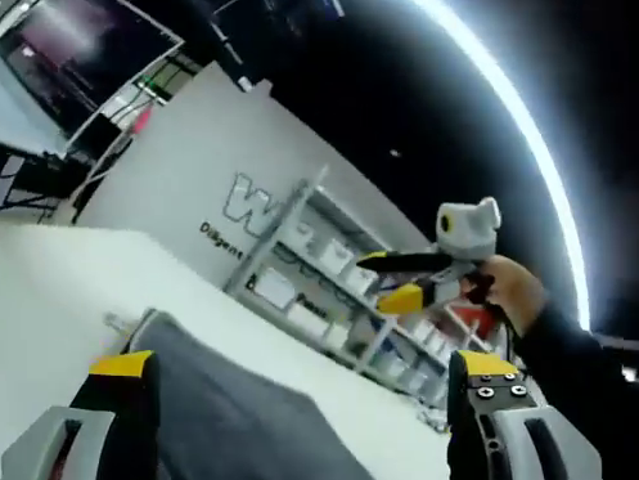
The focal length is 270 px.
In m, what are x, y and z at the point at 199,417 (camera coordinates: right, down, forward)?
(-0.119, 0.184, 0.217)

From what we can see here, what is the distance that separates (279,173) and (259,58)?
253.0cm

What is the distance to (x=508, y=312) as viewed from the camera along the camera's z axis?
0.304 meters

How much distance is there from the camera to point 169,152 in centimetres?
233.4

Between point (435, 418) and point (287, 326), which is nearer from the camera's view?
point (435, 418)

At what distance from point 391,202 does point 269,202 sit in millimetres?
1623

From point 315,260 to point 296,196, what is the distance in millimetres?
895

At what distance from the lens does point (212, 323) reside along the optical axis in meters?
0.600

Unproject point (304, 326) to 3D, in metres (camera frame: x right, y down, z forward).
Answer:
(-0.147, 0.864, 2.645)

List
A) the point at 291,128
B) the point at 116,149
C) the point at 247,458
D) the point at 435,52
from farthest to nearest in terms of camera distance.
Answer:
the point at 291,128, the point at 116,149, the point at 435,52, the point at 247,458

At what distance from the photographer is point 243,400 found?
31.5 centimetres

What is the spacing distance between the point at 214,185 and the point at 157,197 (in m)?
0.602

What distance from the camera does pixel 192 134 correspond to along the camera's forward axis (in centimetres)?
242.2

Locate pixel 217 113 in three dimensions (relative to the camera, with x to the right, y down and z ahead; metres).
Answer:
(-1.054, -1.334, 2.519)

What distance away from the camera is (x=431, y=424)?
0.983 m

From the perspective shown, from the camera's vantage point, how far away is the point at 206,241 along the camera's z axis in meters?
2.598

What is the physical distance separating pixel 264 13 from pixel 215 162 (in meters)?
2.441

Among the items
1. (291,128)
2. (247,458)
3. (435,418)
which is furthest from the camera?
(291,128)

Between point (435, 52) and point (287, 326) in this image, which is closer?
point (435, 52)

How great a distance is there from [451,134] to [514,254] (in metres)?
1.900

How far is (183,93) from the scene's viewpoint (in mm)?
2293

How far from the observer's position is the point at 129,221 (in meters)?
2.208

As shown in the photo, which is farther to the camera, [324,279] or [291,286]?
[324,279]
